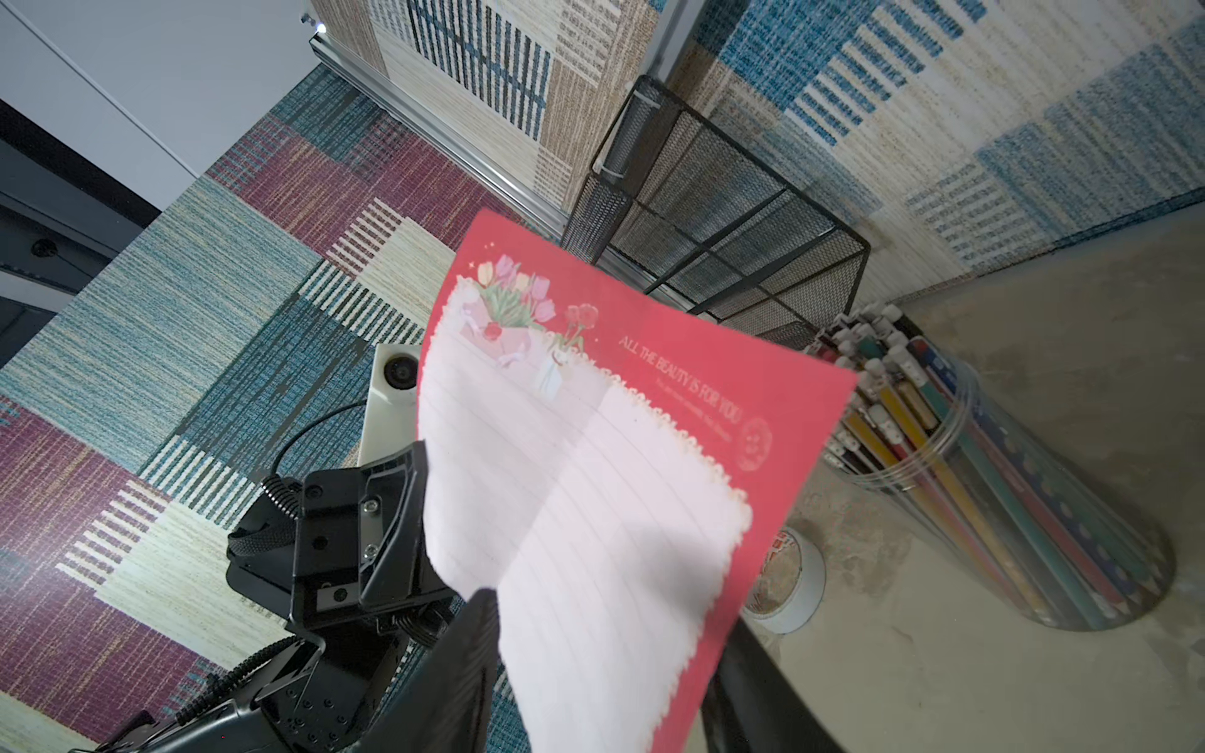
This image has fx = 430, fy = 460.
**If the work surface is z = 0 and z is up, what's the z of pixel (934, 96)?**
Pixel (934, 96) is 159mm above the work surface.

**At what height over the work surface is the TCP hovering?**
To bring its tips level with the work surface, the hand must descend 277mm.

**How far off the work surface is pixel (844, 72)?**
Pixel (844, 72) is 225mm above the work surface.

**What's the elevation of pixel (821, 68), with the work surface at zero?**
Relative to the work surface, the height of pixel (821, 68) is 243mm.

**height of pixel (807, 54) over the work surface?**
Relative to the work surface, the height of pixel (807, 54) is 261mm.

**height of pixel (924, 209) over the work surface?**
Measured up from the work surface, pixel (924, 209) is at 74mm.

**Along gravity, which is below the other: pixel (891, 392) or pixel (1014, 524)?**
Of pixel (891, 392) and pixel (1014, 524), pixel (1014, 524) is lower.

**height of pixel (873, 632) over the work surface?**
Measured up from the work surface, pixel (873, 632) is at 0mm.

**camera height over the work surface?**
The camera is 316mm above the work surface.

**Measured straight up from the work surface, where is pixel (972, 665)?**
Relative to the work surface, the height of pixel (972, 665) is 0mm.

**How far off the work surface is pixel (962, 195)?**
Relative to the work surface, the height of pixel (962, 195) is 69mm.

